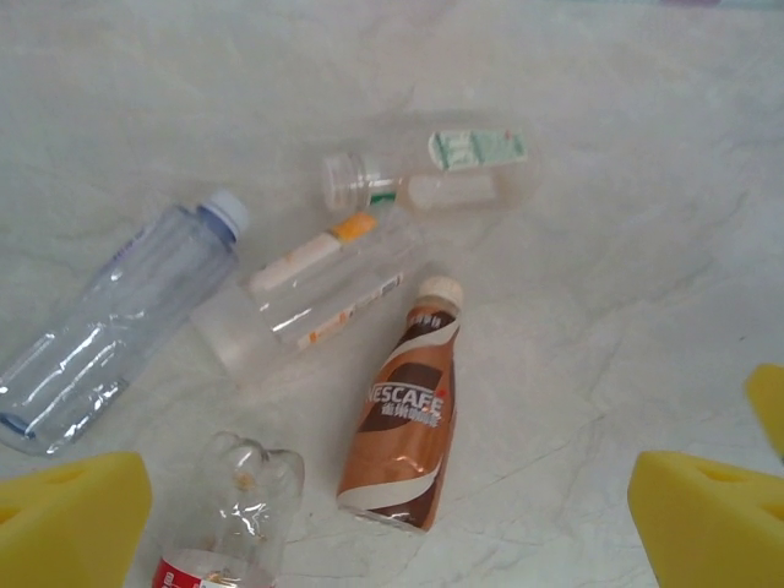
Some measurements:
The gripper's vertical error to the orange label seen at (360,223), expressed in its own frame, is 22 mm down.
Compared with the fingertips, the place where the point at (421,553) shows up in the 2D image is lower.
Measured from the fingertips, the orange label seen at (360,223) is 232 mm away.
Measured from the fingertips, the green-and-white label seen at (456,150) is 287 mm away.
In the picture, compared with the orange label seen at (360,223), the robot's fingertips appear lower.
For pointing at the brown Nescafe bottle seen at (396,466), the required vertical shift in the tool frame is down.
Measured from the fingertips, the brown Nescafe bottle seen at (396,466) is 181 mm away.
